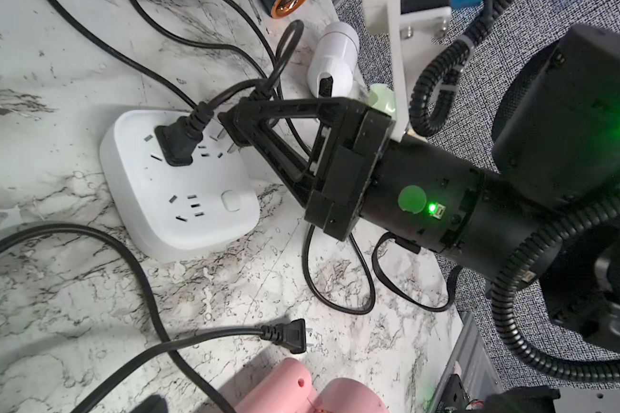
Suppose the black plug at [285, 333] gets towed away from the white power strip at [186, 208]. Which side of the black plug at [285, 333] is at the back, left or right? left
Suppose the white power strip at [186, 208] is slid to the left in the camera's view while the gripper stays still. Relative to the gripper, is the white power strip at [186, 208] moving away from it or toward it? away from it
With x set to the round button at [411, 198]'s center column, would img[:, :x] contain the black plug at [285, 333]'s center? yes
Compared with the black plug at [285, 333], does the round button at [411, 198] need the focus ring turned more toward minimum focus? yes
